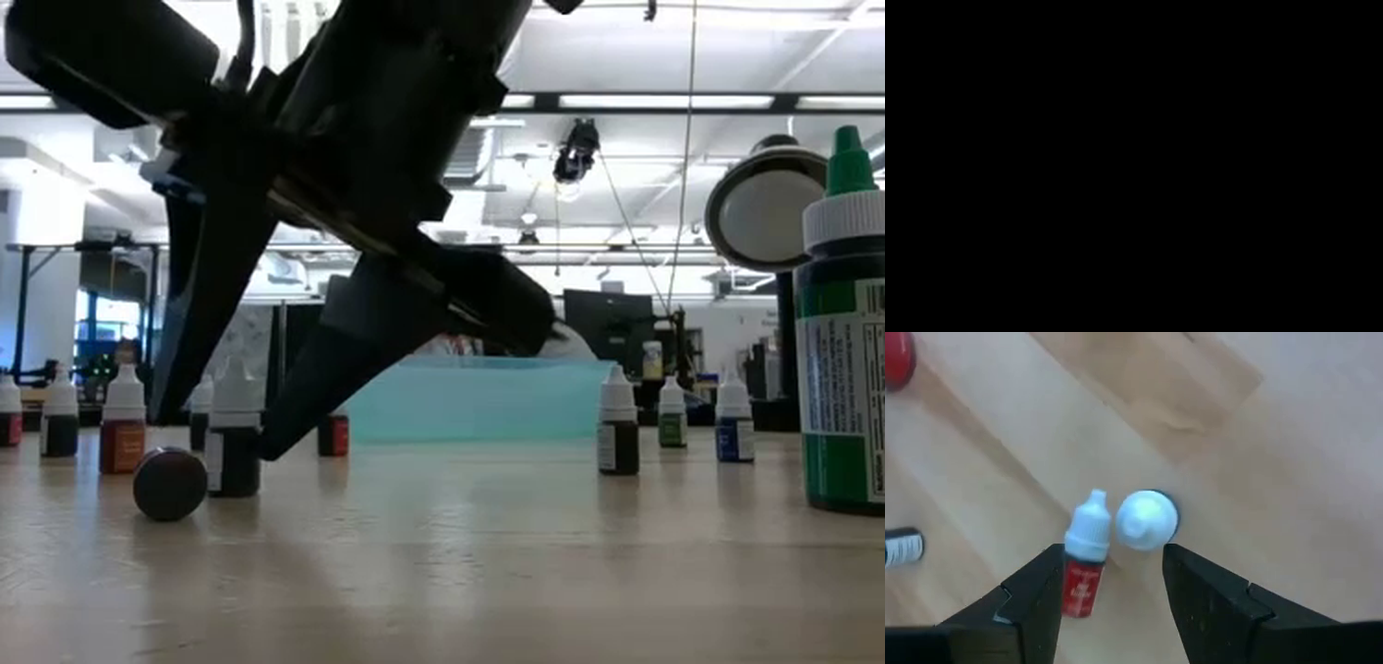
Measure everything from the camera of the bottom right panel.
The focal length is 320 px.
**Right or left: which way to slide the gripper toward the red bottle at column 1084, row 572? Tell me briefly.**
Hmm, left.

